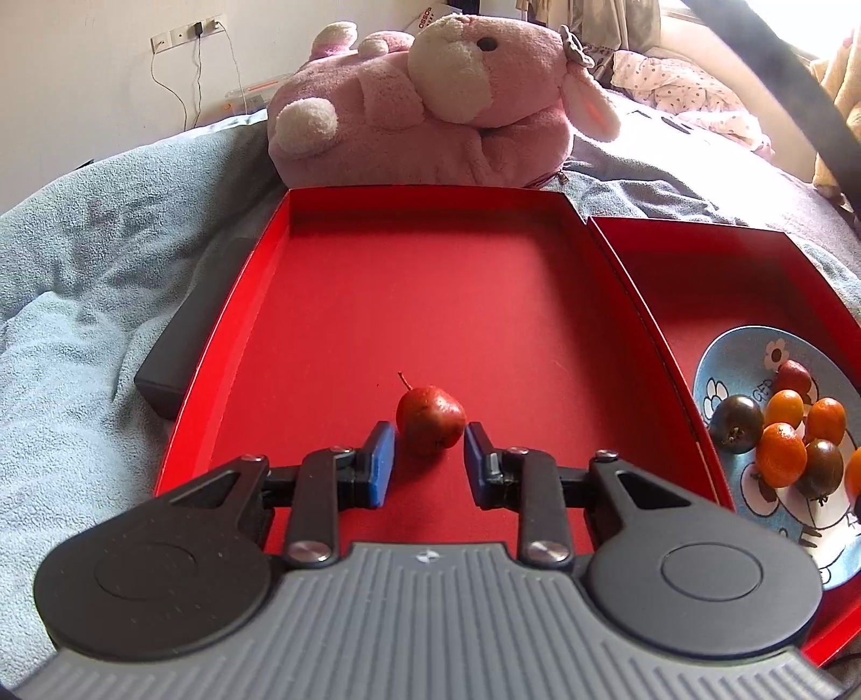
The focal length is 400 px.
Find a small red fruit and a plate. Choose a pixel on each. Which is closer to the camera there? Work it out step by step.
Small red fruit: at (431, 419), depth ≈ 15.2 cm
Plate: at (742, 361), depth ≈ 23.3 cm
Compare the depths: 15.2 < 23.3
Closer to the camera: small red fruit
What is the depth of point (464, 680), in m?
0.04
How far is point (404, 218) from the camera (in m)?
0.33
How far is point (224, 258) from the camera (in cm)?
30.4
